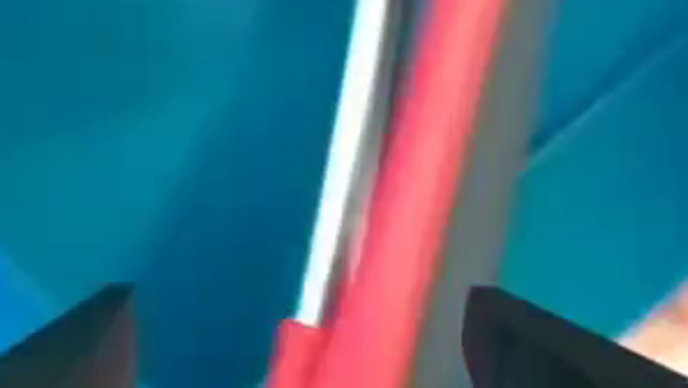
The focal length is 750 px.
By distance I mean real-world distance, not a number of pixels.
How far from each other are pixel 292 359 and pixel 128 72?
82 millimetres

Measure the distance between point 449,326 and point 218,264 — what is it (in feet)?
0.257

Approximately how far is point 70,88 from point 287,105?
2.32 inches

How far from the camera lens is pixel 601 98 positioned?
10.08 inches

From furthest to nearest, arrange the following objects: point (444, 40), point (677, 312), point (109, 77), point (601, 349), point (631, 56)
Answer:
point (677, 312)
point (631, 56)
point (109, 77)
point (444, 40)
point (601, 349)

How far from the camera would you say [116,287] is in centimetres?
10.9

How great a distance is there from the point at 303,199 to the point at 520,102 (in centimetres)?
7.7

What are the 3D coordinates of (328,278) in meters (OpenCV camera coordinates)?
(-0.004, 0.019, 0.172)

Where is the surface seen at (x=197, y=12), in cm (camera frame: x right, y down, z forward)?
(-3.8, -4.6, 18.7)

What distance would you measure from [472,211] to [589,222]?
76 mm

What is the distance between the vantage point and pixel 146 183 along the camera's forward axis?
199 mm

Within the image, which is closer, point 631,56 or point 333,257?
point 333,257

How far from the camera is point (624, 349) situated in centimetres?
8.8

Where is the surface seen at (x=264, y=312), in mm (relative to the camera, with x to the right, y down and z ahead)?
(-25, 37, 231)

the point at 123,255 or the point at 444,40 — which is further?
the point at 123,255

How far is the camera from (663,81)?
255mm

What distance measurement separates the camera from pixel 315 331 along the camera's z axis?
0.559 ft

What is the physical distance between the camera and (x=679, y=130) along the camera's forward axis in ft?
0.785

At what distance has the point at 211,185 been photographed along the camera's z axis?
20.7 centimetres

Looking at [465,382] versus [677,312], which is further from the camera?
[677,312]

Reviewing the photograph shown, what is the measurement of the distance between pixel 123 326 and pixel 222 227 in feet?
0.402

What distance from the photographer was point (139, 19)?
7.14 inches

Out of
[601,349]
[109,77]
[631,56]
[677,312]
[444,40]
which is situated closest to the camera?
[601,349]
